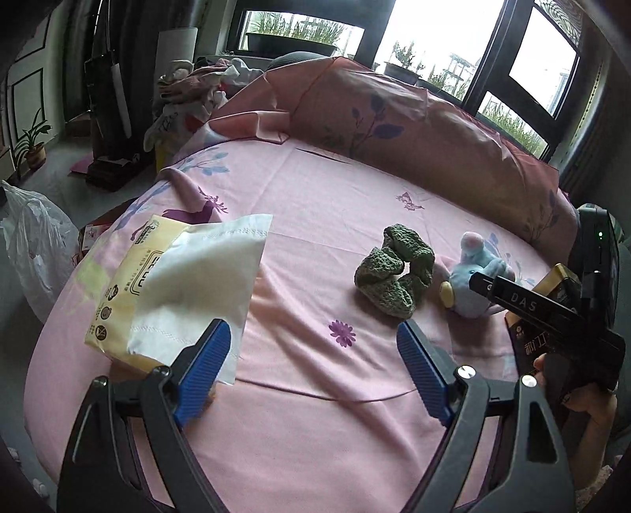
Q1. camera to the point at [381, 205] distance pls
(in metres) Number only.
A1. 0.364

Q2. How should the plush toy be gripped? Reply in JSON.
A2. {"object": "plush toy", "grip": "around the body", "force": "gentle"}

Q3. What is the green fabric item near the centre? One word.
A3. Scrunchie

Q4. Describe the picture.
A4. A gripper with blue pads reaches over a pink floral cover holding a tissue pack, a green scrunchie and a small plush toy, while a hand holds another device on the right and windows with plants are behind.

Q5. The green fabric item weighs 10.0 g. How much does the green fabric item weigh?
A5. The green fabric item weighs 10.0 g.

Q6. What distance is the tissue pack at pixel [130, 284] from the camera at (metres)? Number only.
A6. 0.114

